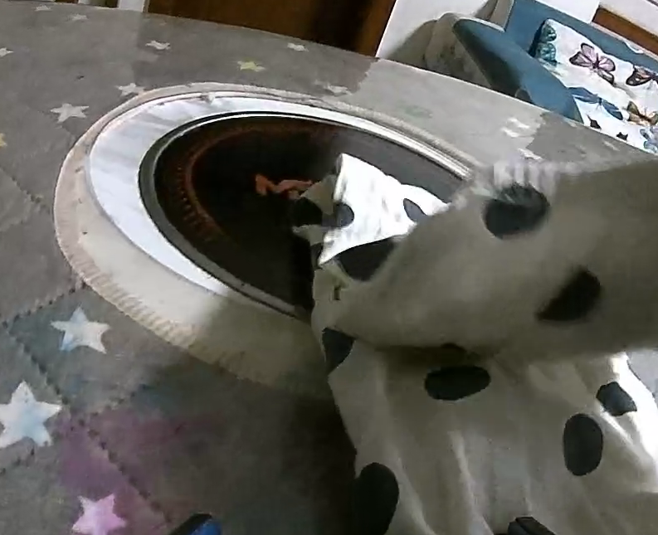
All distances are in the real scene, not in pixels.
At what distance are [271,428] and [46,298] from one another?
0.103 metres

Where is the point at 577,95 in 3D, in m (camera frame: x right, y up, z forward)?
(0.865, 0.642, 2.033)

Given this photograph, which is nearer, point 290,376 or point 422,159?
point 290,376

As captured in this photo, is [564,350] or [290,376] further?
[290,376]

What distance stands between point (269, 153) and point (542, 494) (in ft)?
0.909

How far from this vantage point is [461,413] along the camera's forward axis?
180 mm

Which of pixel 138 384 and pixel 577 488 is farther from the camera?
pixel 138 384

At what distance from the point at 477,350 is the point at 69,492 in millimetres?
133

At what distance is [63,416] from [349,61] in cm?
51.2

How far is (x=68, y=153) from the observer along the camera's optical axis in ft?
1.040

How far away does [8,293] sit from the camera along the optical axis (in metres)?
0.219

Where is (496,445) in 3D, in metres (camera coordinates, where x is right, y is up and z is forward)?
(0.050, -0.052, 0.173)

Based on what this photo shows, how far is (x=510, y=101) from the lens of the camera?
2.266 feet

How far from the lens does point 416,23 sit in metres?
2.232

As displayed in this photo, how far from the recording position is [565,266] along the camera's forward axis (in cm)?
16.8

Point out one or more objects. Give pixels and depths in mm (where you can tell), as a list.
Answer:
- pale ring (229, 193)
- garment (528, 459): 170 mm

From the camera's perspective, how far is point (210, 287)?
261 millimetres

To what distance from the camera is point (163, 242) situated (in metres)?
0.279
